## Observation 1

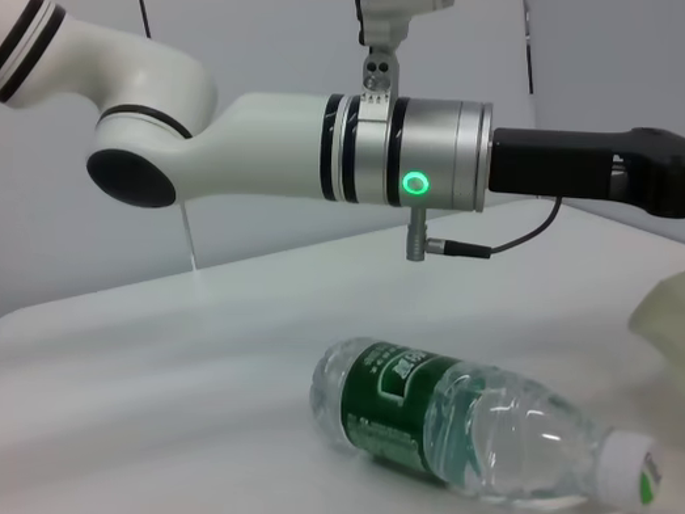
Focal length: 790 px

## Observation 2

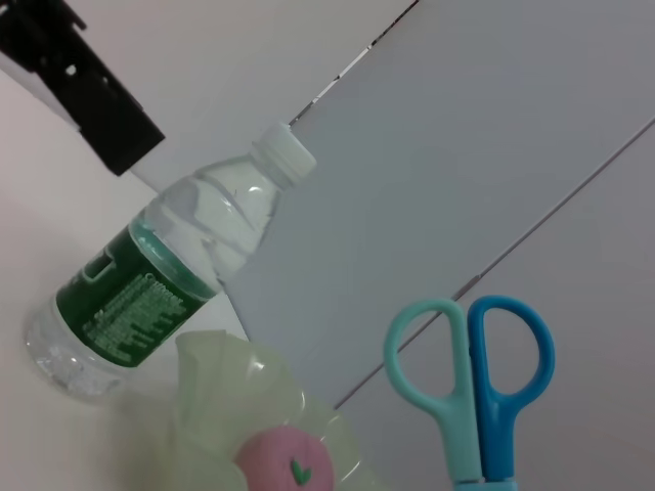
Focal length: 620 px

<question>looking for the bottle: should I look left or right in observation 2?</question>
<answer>Left</answer>
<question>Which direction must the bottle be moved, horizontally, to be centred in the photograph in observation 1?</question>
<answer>Left</answer>
